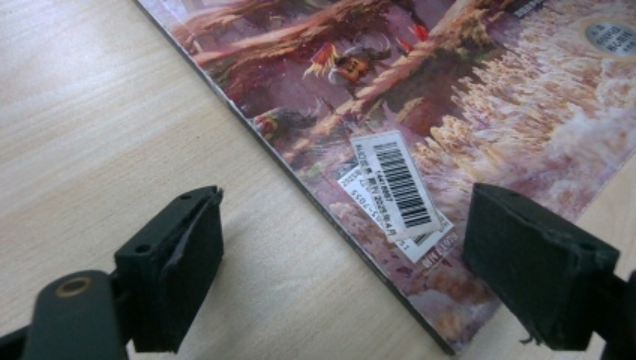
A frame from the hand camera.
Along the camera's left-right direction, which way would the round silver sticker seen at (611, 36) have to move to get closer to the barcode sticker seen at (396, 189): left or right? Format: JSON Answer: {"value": "left"}
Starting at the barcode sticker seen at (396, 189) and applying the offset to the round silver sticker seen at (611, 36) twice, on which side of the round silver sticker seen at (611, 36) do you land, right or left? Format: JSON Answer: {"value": "right"}
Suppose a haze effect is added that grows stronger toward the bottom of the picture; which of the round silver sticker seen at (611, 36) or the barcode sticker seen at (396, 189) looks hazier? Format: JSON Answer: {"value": "the barcode sticker"}
